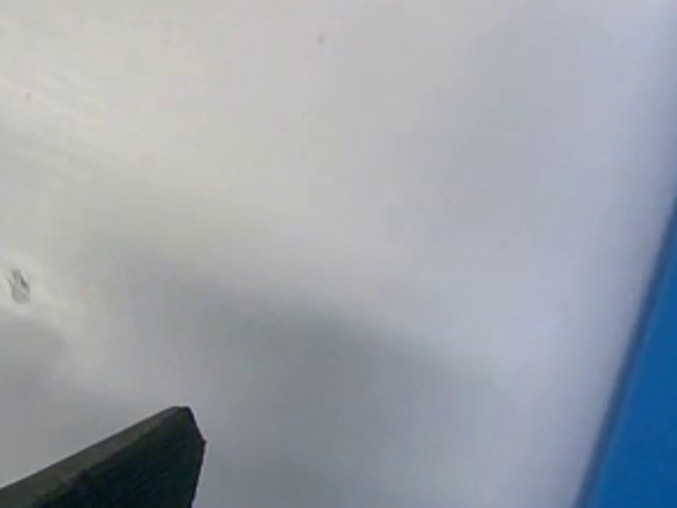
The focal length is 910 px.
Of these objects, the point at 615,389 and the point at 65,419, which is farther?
the point at 615,389

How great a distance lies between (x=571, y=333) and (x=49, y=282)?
0.173m

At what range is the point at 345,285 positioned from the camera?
0.284 m

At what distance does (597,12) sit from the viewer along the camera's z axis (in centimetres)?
32.5

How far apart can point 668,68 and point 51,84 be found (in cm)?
21.9

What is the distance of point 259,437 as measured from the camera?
0.273 metres

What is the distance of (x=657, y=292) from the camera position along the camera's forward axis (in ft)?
1.102

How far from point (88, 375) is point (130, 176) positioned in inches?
2.15

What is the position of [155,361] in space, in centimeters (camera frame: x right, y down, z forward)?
(-5.0, 3.0, 26.1)

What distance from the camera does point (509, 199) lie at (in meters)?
0.309

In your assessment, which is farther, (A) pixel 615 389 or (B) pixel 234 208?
(A) pixel 615 389

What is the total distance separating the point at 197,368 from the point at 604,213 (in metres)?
0.157

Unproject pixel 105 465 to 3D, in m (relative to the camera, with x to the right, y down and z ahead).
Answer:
(-0.029, 0.027, 0.120)

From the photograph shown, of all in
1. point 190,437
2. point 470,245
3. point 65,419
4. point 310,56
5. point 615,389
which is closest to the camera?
point 190,437

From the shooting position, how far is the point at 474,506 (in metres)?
0.302

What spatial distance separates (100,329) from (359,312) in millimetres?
76

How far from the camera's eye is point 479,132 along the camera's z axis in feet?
0.998

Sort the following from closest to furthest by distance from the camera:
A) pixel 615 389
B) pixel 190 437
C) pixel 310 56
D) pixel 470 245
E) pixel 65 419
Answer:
pixel 190 437
pixel 65 419
pixel 310 56
pixel 470 245
pixel 615 389

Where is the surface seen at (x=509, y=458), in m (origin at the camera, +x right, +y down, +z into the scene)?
(0.059, 0.071, 0.308)

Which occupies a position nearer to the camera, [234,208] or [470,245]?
[234,208]

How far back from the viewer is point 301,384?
278mm

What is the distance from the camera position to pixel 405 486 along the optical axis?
0.957 ft

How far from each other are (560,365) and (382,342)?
7.2 centimetres
